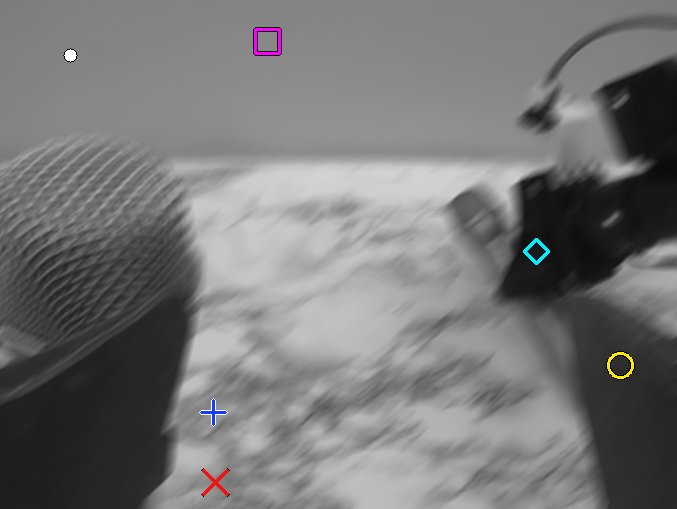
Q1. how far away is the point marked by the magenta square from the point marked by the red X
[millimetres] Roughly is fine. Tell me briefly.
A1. Best guess: 422 mm.

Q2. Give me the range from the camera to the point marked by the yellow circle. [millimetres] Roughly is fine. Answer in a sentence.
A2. The camera is 110 mm from the point marked by the yellow circle.

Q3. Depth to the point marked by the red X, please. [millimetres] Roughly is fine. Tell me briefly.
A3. Looks like 511 mm.

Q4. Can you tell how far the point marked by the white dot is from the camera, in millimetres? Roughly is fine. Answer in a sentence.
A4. Its depth is about 665 mm.

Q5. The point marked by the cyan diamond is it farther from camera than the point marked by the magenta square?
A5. no

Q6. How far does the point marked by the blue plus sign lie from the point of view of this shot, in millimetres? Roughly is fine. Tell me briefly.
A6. About 551 mm.

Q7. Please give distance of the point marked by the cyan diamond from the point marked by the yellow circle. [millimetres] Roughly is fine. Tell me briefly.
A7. About 448 mm, straight-line.

